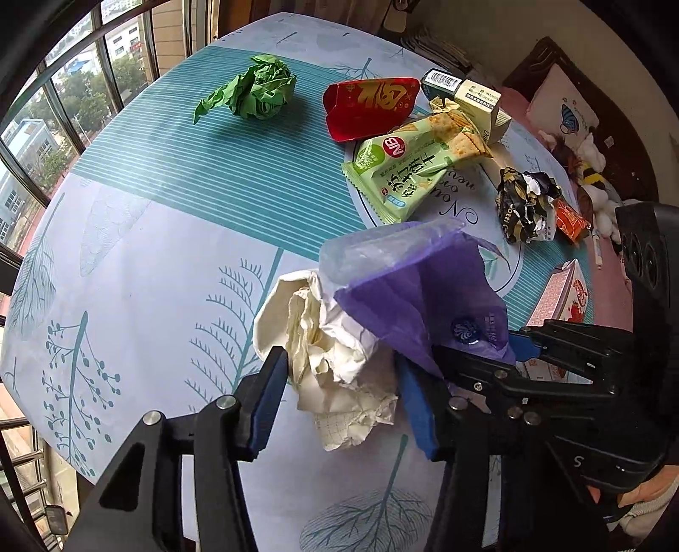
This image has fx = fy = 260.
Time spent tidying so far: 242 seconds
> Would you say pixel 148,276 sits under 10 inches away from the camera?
yes
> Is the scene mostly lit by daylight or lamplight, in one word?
Daylight
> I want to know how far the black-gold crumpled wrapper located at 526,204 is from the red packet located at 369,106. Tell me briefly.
Approximately 6.5 inches.
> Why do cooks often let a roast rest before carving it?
Resting helps the meat hold on to its juices, so less runs out when it's cut.
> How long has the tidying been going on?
The tidying has been going on for 242 seconds.
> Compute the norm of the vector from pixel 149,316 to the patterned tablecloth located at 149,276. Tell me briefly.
Roughly 1.0 inches in a straight line.
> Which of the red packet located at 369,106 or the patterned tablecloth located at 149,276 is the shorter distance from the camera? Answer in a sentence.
The patterned tablecloth is nearer the lens.
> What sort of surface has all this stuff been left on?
It's a table with a pale covering decorated with teal plant drawings and a striped teal band.
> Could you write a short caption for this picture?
Black robotic grippers reach over crumpled paper and empty wrappers scattered on a table.
